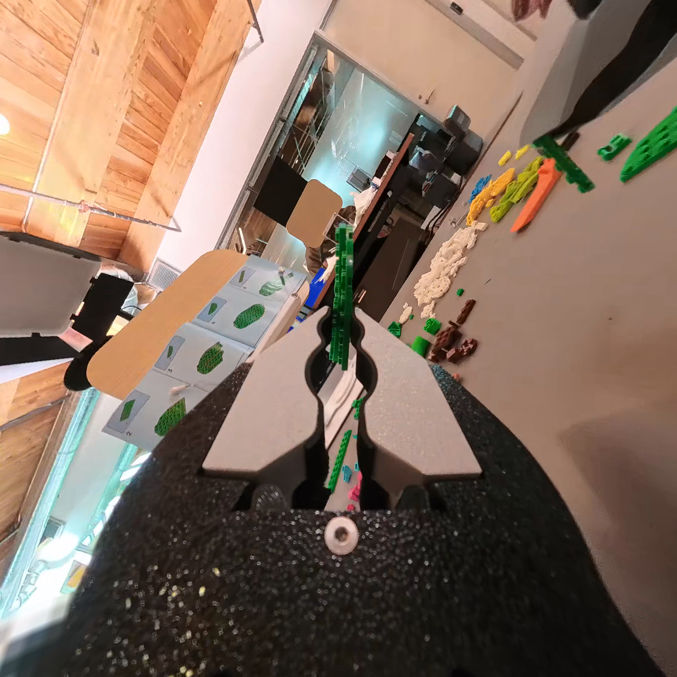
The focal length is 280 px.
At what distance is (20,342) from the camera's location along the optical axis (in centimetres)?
57.7

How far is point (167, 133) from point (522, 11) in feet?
14.964

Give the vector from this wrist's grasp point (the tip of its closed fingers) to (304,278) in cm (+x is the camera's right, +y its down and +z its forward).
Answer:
(-6.9, -10.4, 41.3)

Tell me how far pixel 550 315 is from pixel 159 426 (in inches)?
17.40

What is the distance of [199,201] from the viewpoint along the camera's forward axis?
12.123ft

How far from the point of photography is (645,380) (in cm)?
10.8

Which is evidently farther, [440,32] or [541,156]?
[440,32]

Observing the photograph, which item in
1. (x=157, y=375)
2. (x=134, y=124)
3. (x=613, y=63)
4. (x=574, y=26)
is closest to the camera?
(x=574, y=26)

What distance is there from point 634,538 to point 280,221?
179.6cm

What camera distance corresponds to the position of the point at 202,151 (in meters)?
3.559

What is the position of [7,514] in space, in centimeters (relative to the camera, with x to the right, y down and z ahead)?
(-500.3, 265.8, 429.4)

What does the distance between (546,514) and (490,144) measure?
2.064 ft

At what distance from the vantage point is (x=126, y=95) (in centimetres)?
236.3

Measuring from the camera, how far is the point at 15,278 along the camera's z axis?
528 millimetres

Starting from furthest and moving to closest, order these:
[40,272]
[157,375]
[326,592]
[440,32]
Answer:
[440,32]
[40,272]
[157,375]
[326,592]

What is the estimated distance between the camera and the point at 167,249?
382.3cm

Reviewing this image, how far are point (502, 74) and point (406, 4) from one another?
138.3 cm

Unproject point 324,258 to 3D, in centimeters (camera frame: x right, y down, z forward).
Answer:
(-11.5, -64.2, 229.3)

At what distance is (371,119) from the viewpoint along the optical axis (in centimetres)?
359.0

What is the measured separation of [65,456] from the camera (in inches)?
143.37

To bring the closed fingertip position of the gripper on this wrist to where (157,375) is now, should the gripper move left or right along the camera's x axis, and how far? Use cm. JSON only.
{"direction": "left", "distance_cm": 26.4}

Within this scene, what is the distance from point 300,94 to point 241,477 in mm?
4641

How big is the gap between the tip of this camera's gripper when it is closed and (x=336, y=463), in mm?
261

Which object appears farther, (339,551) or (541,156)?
(541,156)

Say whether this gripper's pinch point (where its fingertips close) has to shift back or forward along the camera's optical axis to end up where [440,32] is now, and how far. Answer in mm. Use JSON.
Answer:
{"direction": "forward", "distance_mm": 3185}

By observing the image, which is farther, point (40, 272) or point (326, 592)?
point (40, 272)

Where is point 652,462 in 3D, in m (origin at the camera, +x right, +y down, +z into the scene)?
(0.104, 0.041, 0.094)
